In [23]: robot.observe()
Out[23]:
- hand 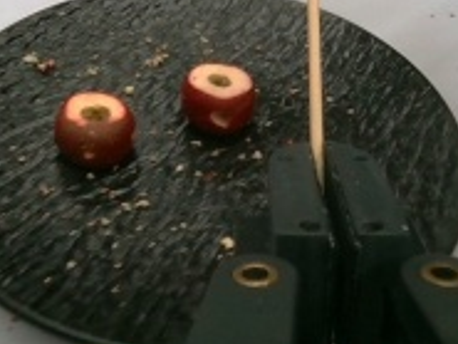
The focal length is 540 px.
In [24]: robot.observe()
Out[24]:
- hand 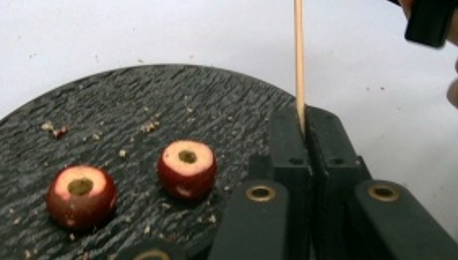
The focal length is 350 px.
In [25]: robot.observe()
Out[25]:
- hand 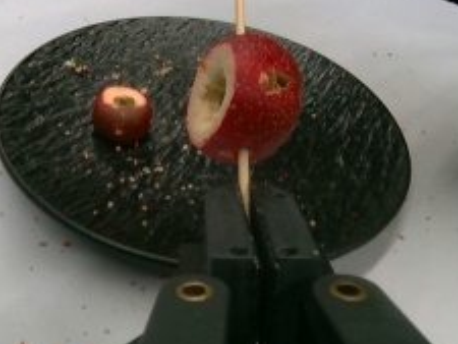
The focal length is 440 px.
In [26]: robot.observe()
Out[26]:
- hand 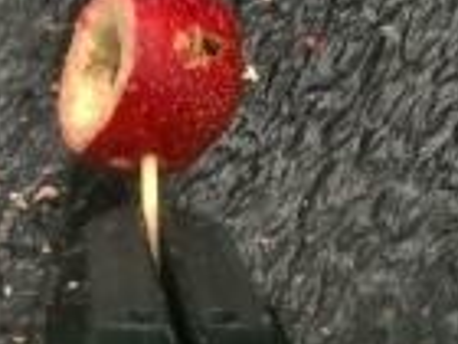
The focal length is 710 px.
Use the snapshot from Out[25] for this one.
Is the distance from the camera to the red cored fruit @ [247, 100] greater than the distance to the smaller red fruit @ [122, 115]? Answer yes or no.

No.

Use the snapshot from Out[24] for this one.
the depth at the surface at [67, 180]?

6.8in.

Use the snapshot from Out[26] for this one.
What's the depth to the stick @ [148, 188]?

4.1in.

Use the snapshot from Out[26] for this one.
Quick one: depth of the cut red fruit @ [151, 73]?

3.8in.

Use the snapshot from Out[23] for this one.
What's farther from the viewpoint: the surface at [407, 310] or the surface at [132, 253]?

The surface at [132, 253].

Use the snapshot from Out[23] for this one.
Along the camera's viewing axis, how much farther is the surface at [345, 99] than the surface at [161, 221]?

2.2in.

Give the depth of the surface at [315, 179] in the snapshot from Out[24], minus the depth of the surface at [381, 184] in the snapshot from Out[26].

-2.9in.

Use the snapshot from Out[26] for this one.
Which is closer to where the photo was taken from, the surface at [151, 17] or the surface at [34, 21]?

The surface at [151, 17].

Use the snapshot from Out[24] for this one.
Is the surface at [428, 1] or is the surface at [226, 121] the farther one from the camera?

The surface at [226, 121].

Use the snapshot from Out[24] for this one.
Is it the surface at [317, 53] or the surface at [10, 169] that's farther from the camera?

The surface at [317, 53].

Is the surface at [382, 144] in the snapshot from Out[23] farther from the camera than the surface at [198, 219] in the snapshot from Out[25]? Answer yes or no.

Yes.

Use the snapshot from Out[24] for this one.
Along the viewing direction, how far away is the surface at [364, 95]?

11.5in.

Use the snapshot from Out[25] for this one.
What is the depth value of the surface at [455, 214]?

9.3in.

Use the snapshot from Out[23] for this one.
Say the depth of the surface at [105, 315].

6.0in.

